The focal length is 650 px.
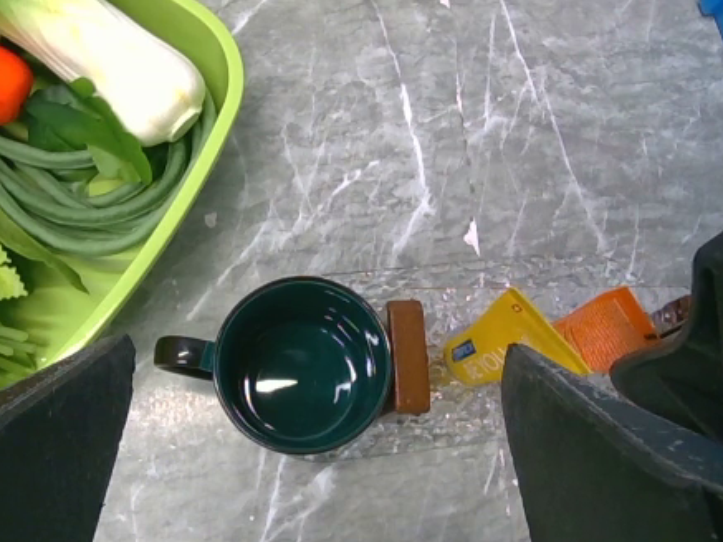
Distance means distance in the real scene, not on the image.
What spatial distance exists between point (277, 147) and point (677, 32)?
1.108 ft

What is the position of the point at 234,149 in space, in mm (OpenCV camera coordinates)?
(-88, -83, 443)

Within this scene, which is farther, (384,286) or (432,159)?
(432,159)

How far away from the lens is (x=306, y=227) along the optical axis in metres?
0.434

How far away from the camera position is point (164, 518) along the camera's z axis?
0.371 metres

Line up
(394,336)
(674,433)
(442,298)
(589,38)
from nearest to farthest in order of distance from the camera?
(674,433), (394,336), (442,298), (589,38)

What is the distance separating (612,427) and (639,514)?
0.016 metres

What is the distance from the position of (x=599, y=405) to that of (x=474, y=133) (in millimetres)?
390

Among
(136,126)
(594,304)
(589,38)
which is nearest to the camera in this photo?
(594,304)

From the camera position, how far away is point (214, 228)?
1.394ft

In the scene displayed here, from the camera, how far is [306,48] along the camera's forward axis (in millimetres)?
474

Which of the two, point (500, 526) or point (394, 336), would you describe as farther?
point (500, 526)

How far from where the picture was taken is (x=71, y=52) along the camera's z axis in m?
0.358

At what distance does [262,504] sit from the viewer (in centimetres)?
38.0

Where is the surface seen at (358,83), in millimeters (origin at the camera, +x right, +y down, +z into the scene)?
(-3, -136, 471)

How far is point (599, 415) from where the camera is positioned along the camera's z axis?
0.099 m

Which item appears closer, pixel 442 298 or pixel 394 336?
pixel 394 336

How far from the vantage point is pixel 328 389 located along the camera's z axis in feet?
1.283

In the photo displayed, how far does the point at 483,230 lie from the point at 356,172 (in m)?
0.097

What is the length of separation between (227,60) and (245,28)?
0.115 m

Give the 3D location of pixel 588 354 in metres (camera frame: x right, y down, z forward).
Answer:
(0.103, 0.038, 0.296)

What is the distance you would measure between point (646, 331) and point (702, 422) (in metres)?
0.056

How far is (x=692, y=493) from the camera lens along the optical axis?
0.069 m
